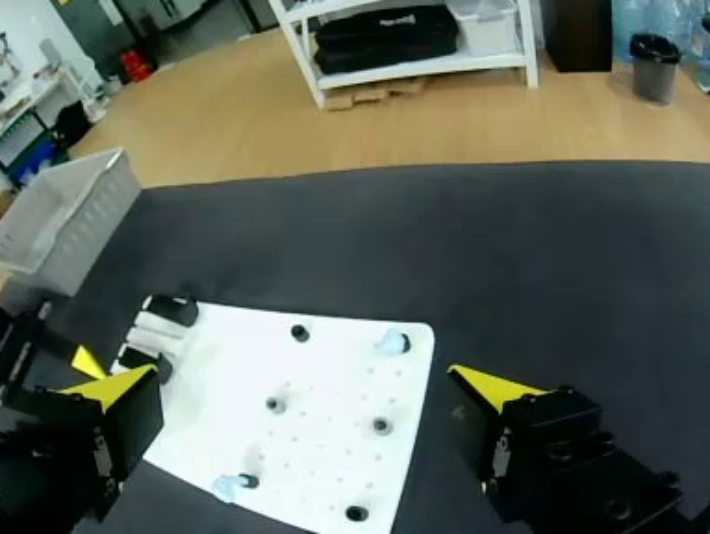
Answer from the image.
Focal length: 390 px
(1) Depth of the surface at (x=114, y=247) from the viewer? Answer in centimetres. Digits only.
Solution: 48.1
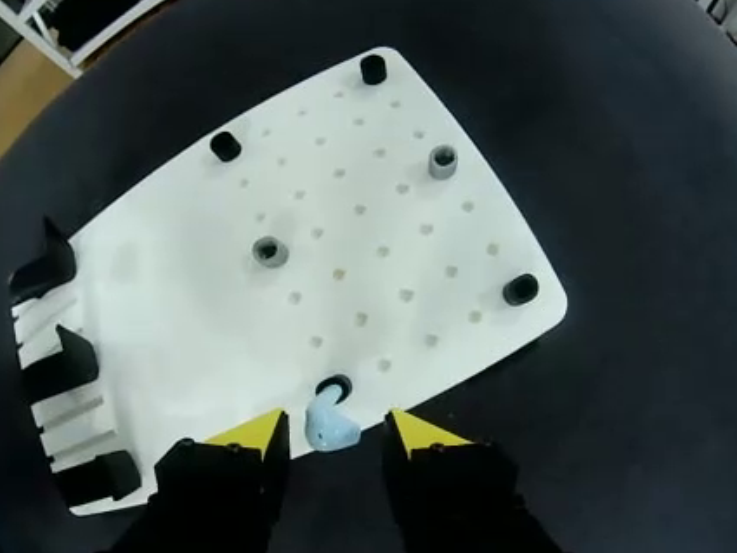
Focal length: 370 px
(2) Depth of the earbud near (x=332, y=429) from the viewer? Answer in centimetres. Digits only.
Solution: 10.5
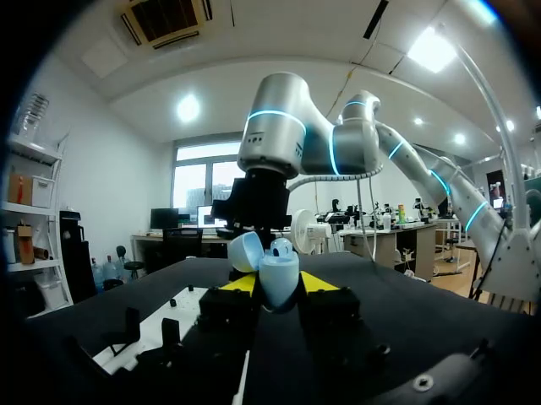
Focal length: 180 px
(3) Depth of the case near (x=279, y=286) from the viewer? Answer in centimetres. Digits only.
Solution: 8.9
